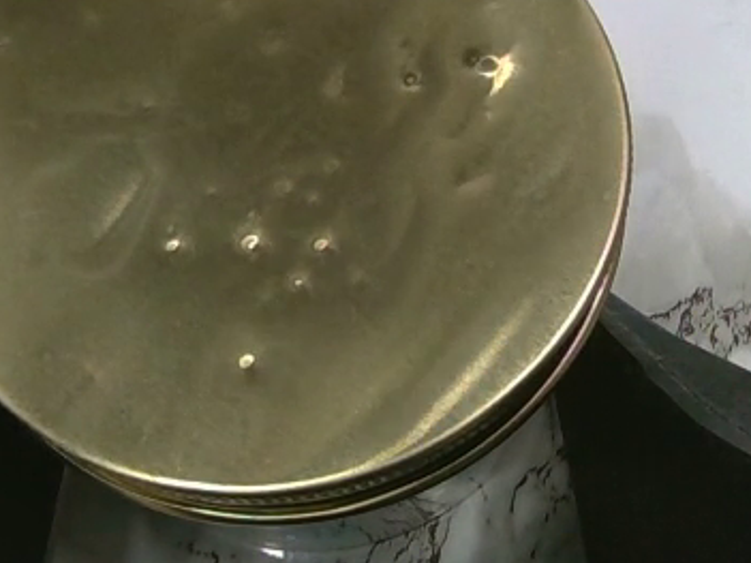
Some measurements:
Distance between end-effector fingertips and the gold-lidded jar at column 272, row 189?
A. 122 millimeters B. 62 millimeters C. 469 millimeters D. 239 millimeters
B

